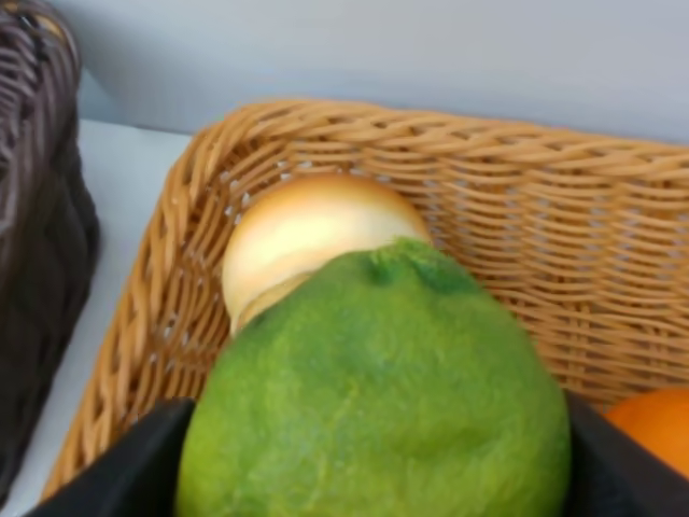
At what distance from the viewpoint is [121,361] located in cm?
18.3

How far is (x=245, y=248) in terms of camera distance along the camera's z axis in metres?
0.194

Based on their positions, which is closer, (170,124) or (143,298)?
(143,298)

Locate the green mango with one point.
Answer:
[376, 399]

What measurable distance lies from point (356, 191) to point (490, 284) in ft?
0.241

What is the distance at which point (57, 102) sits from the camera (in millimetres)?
197

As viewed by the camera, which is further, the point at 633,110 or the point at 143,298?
the point at 633,110

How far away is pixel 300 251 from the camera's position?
185 mm

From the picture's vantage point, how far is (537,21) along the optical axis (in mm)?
203

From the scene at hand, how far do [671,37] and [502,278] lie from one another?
3.67 inches

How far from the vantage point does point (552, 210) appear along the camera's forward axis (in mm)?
213

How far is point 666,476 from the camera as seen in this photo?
0.097 metres

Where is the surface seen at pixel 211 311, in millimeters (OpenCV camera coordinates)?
(-43, 16, 214)

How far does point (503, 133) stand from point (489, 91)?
0.031m

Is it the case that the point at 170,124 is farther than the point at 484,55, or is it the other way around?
the point at 170,124

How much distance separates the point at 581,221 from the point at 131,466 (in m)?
0.167

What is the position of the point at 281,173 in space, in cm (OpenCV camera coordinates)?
(-2.1, -3.0, 22.0)

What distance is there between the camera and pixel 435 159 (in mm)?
209
